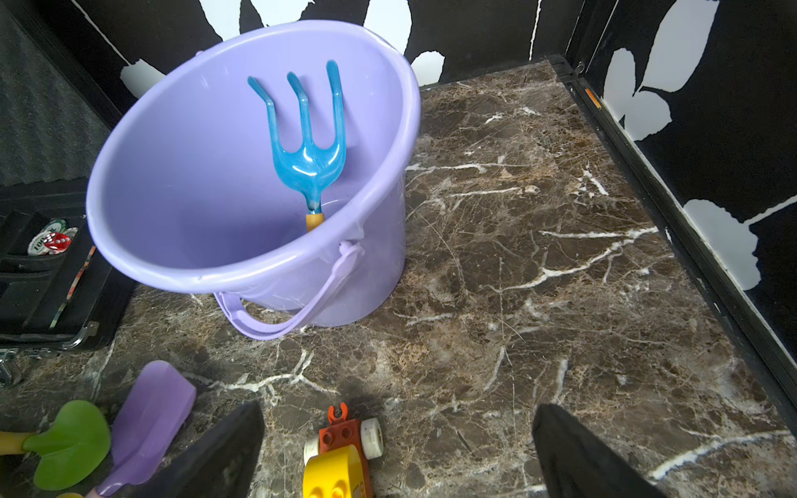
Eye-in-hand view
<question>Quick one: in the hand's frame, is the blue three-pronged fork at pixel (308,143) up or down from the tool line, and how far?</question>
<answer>6.0 cm up.</answer>
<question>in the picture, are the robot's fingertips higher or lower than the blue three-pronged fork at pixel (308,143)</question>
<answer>Lower.</answer>
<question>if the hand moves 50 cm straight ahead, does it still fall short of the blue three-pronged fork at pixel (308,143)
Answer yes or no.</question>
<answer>no</answer>
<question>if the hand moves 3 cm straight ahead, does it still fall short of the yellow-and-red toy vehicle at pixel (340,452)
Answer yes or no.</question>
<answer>yes</answer>
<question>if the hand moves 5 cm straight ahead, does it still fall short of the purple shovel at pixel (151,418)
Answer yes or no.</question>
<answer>yes</answer>
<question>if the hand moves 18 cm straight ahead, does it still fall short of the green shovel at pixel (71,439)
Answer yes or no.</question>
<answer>no</answer>
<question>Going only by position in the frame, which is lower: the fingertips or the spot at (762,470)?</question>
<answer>The spot at (762,470).</answer>
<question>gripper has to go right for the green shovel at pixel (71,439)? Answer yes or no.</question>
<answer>no</answer>
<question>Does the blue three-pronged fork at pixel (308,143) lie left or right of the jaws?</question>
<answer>Left.</answer>
